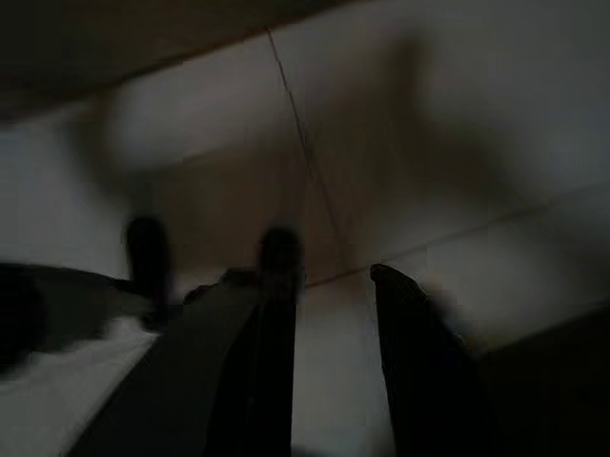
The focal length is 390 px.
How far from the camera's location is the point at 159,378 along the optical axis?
0.062 m

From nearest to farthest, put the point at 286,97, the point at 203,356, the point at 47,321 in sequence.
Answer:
the point at 203,356 < the point at 47,321 < the point at 286,97

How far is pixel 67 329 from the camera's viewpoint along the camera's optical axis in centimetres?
40.2

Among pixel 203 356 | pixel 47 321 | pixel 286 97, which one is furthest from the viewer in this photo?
pixel 286 97

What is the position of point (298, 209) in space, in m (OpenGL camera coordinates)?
(-0.007, 0.021, -0.646)

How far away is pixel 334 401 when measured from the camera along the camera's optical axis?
2.207 ft

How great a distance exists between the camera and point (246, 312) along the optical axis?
85mm

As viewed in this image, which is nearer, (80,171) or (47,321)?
(47,321)

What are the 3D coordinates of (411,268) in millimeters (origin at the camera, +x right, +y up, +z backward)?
(186, -78, -655)

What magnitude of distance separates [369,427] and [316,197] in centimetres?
42.3

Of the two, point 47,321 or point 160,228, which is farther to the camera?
point 160,228

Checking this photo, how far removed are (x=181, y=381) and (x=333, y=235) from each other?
59.3cm

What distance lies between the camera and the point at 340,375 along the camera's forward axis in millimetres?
670

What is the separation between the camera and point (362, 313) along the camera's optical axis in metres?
0.662

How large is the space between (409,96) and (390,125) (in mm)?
57

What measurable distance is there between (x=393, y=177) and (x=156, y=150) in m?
0.400

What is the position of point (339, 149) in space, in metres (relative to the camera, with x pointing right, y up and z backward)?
(0.061, 0.122, -0.636)

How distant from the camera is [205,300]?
9.4 centimetres

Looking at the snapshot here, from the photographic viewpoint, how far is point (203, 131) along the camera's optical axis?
63.8 cm

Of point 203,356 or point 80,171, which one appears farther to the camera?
point 80,171

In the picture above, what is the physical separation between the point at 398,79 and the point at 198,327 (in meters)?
0.636

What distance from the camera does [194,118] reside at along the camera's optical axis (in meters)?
0.636

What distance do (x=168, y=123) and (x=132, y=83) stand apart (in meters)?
0.087
